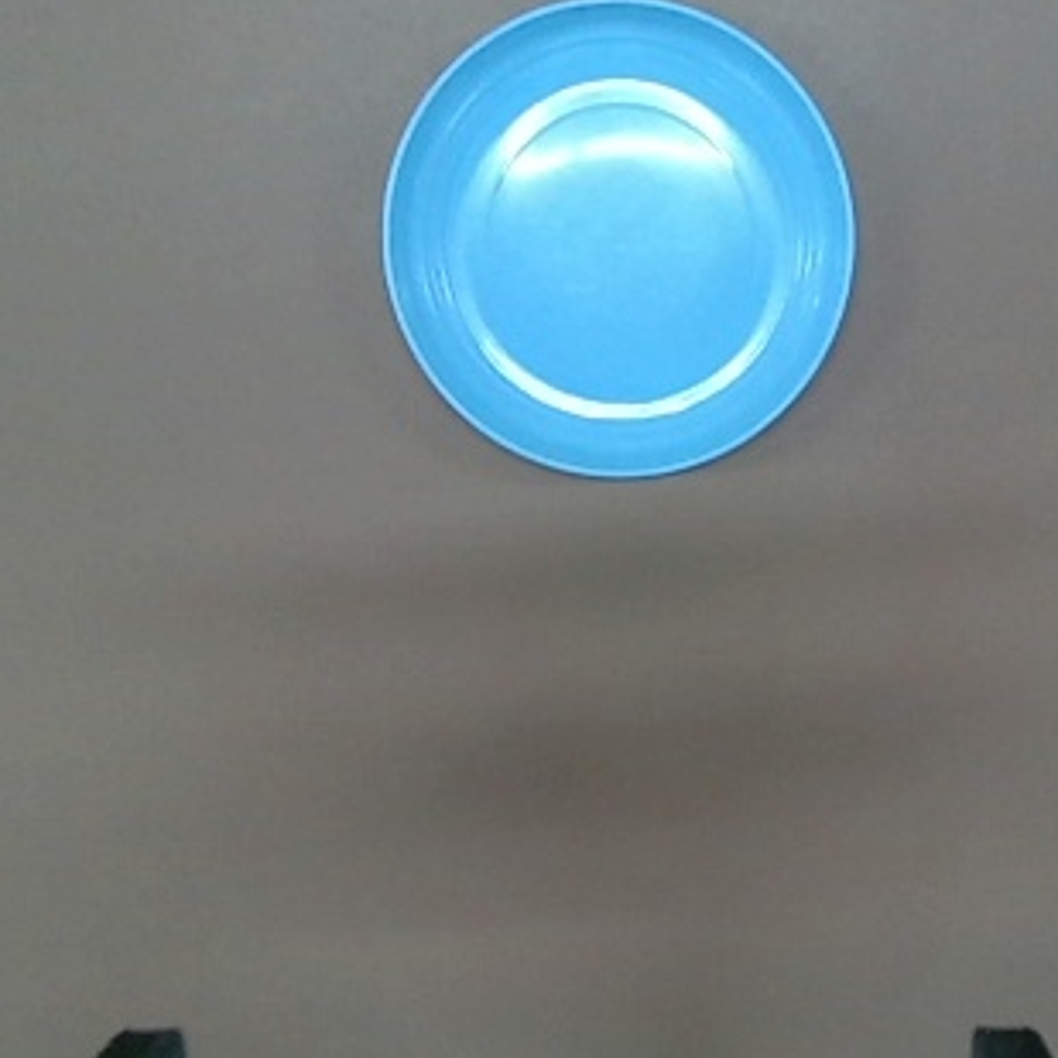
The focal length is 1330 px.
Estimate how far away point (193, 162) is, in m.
0.566
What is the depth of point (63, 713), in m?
0.621
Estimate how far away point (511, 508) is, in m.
0.604
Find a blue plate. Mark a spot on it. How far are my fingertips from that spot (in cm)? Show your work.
Where the fingertips would meet: at (584, 1057), depth ≈ 16.4 cm
Blue plate: at (614, 200), depth ≈ 56.9 cm
Forward = object depth - fingertip depth = 56.9 - 16.4 = 40.5 cm
Right of the fingertips ≈ -1.3 cm
Down from the fingertips ≈ -21.5 cm
Straight-line distance = sqrt(forward^2 + right^2 + down^2) = sqrt(40.5^2 + (-1.3)^2 + (-21.5)^2) = 45.9 cm
